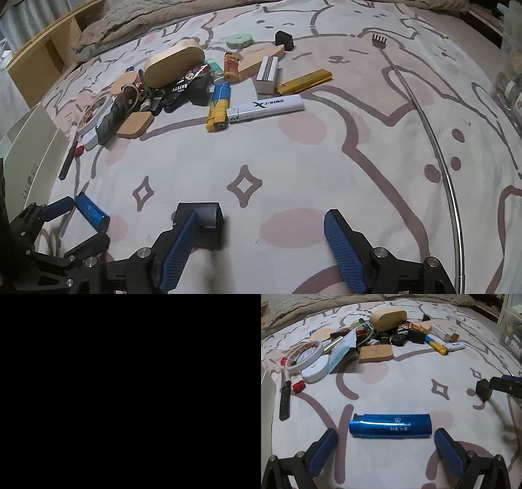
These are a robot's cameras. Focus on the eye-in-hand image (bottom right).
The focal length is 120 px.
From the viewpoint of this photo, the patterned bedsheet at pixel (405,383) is 14.8 cm away.
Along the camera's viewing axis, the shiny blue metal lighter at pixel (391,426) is 10.5 cm out.
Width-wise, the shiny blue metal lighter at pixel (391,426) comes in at 2.3 cm.
